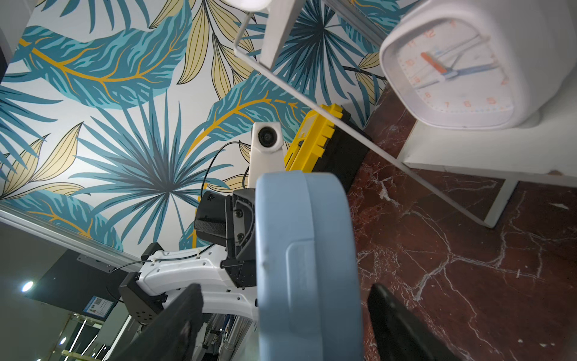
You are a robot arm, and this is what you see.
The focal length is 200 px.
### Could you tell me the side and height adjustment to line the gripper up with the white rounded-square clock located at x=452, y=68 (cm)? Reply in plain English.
11.6 cm to the right and 8.8 cm up to line up with the white rounded-square clock located at x=452, y=68.

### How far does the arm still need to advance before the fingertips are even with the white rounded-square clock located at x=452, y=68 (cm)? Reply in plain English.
Roughly 9.5 cm ahead of the tips.

